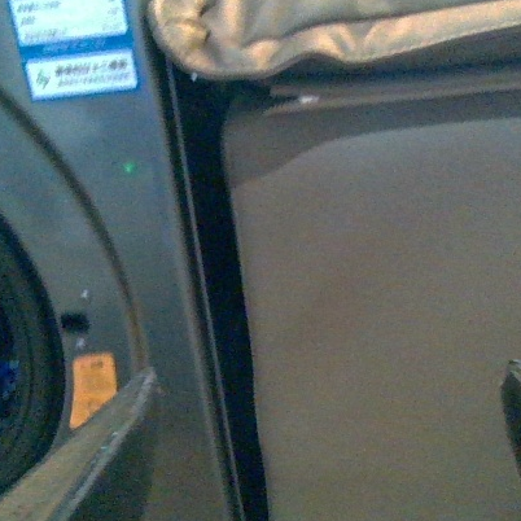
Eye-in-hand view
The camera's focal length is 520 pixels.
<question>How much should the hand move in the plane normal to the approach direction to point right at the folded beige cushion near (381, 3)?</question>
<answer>Right: 5.0 cm, then up: 5.1 cm.</answer>
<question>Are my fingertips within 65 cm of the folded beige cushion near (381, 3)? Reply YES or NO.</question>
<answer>YES.</answer>
